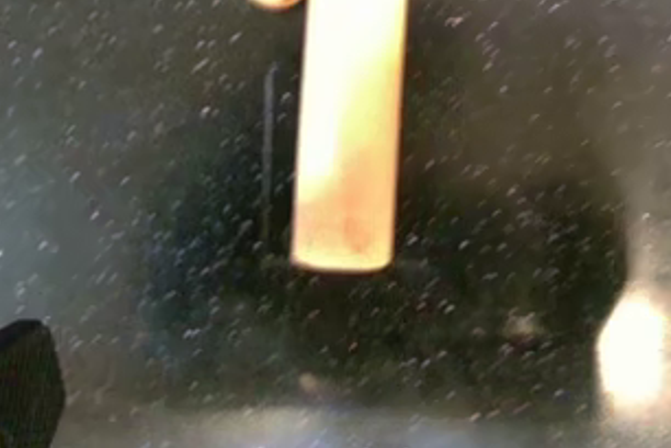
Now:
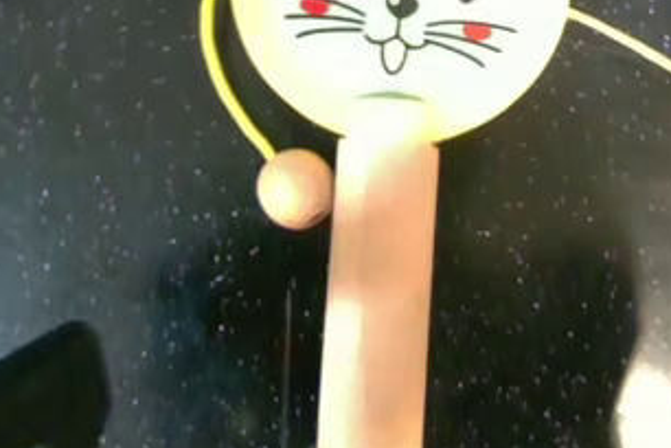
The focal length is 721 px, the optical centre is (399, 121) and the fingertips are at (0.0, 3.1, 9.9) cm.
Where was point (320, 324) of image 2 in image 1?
[298, 91]
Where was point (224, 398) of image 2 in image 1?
[209, 176]
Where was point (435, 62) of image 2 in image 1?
out of view
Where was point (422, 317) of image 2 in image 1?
[394, 80]
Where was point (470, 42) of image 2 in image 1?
out of view
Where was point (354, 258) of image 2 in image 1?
[329, 26]
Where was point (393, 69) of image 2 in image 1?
out of view
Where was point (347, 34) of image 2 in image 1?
out of view
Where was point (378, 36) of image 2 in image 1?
out of view
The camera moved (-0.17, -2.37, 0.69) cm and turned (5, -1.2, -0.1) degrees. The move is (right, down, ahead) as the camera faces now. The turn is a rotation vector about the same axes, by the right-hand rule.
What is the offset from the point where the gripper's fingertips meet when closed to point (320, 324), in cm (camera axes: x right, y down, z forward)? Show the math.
In image 1: (298, 91)
Lens distortion: small
With the camera's turn undone = (298, 91) rotated by (-5, 1.2, 0.1) degrees = (313, 154)
Disparity in y = 154 - 324 = -170 px
Pixels from centre = 154 - 121 = 33 px
Depth = (focal length * move down - pixels from centre * move ahead) / disparity = (721 * (-2.37) - 33 * 0.69) / (-170) = (-1708.77 - 22.77) / (-170) = -1731.54 / (-170) = 10.2 cm
Right of the camera = (x - centre x) * depth / focal length = (320 - 399) * 10.2 / 721 = -1.1 cm
Down from the camera = (y - centre y) * depth / focal length = (324 - 121) * 10.2 / 721 = 2.9 cm
Offset = (right, down, depth) - fingertips = (-1.1, 2.9, 10.2) - (0.0, 3.1, 9.9) = (-1.1, -0.2, 0.3) cm
Between the fingers? yes
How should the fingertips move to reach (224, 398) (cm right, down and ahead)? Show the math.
In image 1: (209, 176)
Lens distortion: small
With the camera's turn undone = (209, 176) rotated by (-5, 1.2, 0.1) degrees = (223, 239)
Disparity in y = 239 - 398 = -159 px
Pixels from centre = 239 - 121 = 118 px
Depth = (focal length * move down - pixels from centre * move ahead) / disparity = (721 * (-2.37) - 118 * 0.69) / (-159) = (-1708.77 - 81.42) / (-159) = -1790.19 / (-159) = 11.3 cm
Right of the camera = (x - centre x) * depth / focal length = (224 - 399) * 11.3 / 721 = -2.7 cm
Down from the camera = (y - centre y) * depth / focal length = (398 - 121) * 11.3 / 721 = 4.3 cm
Offset = (right, down, depth) - fingertips = (-2.7, 4.3, 11.3) - (0.0, 3.1, 9.9) = (-2.7, 1.2, 1.4) cm
Between the fingers? no
